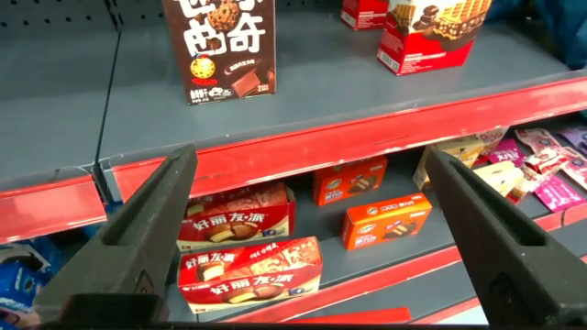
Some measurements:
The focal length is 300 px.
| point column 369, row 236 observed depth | 0.63 meters |
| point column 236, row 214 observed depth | 0.59 meters |
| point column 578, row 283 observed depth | 0.07 meters |
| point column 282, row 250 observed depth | 0.52 meters |
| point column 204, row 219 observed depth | 0.59 meters |
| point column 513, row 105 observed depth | 0.35 meters |
